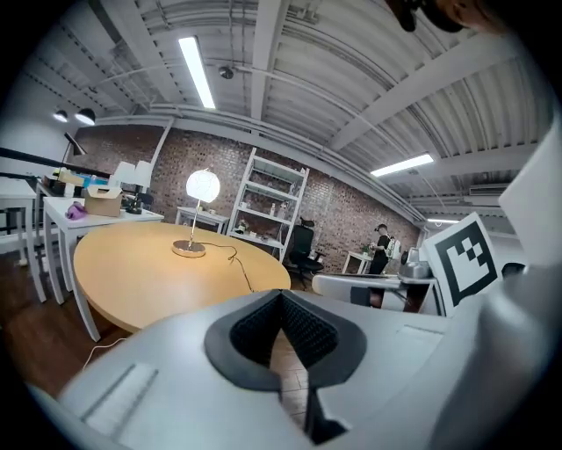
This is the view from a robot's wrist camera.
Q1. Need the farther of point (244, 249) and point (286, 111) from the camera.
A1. Point (286, 111).

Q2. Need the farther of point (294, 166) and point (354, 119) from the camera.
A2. Point (294, 166).

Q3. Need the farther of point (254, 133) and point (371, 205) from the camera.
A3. Point (371, 205).

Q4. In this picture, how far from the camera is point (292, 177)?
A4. Approx. 8.0 ft.

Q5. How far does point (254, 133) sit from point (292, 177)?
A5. Approx. 4.3 ft.

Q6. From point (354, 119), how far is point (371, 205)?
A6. Approx. 7.8 ft.

